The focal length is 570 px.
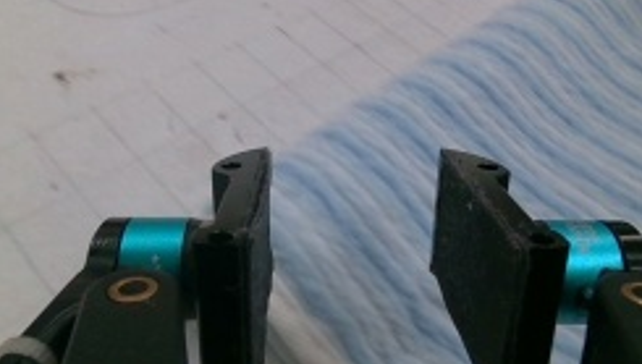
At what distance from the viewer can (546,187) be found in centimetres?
19.0

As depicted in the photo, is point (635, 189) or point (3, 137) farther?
point (635, 189)

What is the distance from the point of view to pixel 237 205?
8.2 centimetres

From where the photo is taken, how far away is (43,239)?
0.14 metres

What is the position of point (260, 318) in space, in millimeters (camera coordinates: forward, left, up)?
(85, 9, -20)

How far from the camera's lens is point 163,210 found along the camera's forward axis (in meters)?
0.15

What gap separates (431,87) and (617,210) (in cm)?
7.4

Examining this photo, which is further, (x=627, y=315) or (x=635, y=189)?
(x=635, y=189)

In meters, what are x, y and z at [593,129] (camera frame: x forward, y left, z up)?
(0.216, -0.102, 0.020)

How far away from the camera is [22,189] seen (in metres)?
0.15

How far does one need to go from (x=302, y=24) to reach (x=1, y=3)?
109 millimetres

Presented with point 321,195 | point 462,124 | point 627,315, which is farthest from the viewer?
point 462,124

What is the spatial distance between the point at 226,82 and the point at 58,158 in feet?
0.20

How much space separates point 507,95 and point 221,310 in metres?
0.17

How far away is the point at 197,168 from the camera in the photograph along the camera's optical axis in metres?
0.17

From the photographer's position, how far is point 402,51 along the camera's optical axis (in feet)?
0.75

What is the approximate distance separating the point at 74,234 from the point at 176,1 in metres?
0.11

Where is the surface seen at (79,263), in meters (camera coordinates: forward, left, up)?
(0.138, 0.059, -0.020)

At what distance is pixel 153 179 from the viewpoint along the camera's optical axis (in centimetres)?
15.9

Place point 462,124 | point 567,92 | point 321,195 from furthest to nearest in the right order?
1. point 567,92
2. point 462,124
3. point 321,195

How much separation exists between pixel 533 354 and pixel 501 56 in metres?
0.17

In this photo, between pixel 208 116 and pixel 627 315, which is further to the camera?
pixel 208 116

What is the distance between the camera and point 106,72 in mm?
182
